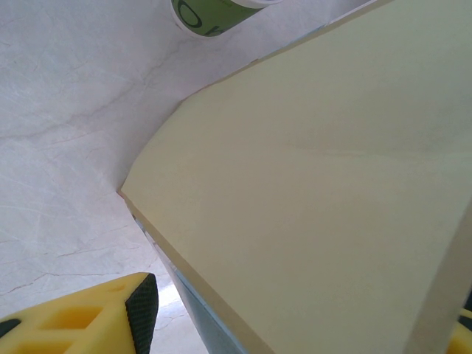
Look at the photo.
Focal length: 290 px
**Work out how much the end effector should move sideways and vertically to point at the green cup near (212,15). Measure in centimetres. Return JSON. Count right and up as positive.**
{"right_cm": -1.6, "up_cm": 8.9}

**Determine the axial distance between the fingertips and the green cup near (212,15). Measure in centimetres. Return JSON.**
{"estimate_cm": 20.4}

